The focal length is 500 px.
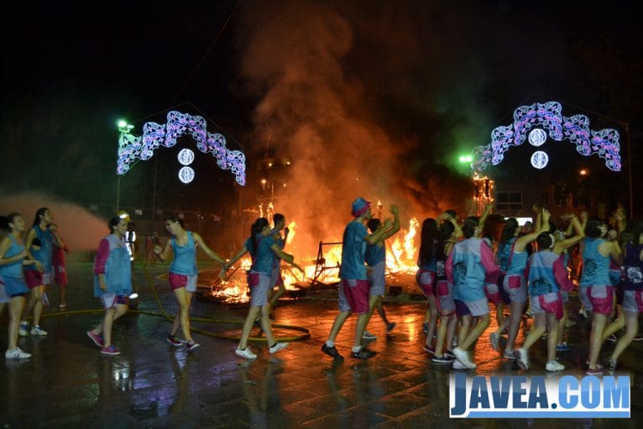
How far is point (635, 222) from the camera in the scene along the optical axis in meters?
5.66

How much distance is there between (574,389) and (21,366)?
5.93m

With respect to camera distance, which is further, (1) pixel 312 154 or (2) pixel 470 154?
(1) pixel 312 154

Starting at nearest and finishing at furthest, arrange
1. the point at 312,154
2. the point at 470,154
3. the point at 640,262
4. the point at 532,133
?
the point at 640,262 < the point at 532,133 < the point at 470,154 < the point at 312,154

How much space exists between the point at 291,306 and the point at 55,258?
4940 mm

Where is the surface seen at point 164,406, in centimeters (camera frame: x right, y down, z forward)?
(-139, 169, 439)

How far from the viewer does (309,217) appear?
25.6 meters

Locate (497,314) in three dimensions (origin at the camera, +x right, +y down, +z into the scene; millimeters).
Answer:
(2613, 1484, 7402)

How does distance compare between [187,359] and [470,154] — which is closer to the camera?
[187,359]

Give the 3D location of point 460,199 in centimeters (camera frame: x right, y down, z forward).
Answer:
(846, -92, 3034)

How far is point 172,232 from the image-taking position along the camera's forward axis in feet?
21.7

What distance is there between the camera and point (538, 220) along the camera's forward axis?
230 inches

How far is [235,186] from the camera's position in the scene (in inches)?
1570

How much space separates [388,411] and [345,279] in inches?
83.2

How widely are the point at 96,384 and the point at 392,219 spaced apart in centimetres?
384

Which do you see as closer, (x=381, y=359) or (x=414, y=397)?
(x=414, y=397)

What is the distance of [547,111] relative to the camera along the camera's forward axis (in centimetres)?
1619

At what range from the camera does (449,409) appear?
434 cm

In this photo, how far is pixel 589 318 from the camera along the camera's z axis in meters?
9.58

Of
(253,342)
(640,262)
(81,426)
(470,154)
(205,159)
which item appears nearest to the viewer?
(81,426)

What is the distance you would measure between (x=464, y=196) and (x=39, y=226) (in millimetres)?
26377

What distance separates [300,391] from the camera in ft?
15.9

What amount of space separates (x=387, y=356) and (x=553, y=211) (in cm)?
4229
